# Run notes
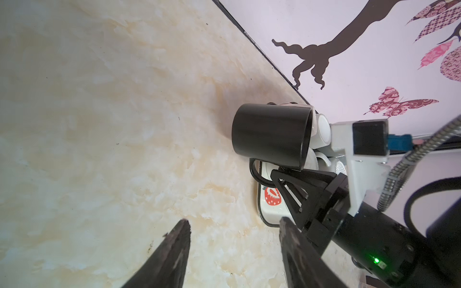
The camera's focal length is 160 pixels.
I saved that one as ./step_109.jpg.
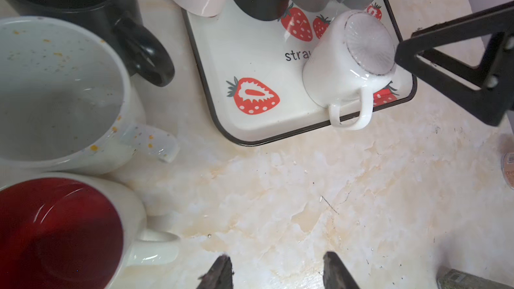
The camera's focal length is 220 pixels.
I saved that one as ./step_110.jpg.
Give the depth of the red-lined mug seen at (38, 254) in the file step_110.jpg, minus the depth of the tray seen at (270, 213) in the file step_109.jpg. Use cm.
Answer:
-17.2
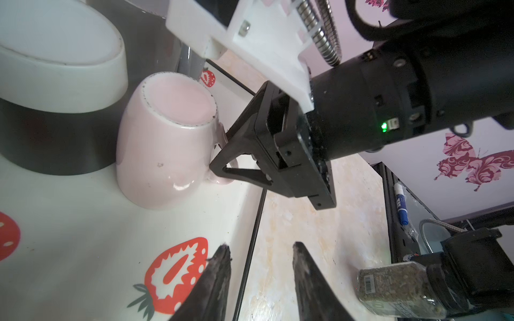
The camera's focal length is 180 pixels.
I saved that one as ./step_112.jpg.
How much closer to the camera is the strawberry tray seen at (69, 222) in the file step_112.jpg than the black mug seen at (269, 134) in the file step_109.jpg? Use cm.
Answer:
8.0
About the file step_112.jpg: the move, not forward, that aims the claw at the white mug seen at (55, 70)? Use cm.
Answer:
10.6 to the left, then 8.2 up
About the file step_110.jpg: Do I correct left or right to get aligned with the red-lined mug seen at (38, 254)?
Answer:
left
